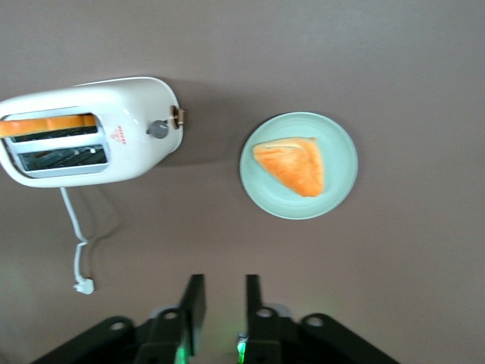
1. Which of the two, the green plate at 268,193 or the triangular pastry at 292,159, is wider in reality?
The green plate.
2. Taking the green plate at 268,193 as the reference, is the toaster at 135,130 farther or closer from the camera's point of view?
Closer.
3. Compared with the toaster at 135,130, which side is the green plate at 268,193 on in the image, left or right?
Right.
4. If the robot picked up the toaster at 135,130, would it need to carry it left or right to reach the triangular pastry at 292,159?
Right.
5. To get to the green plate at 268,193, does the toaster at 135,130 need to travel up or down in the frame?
Down.
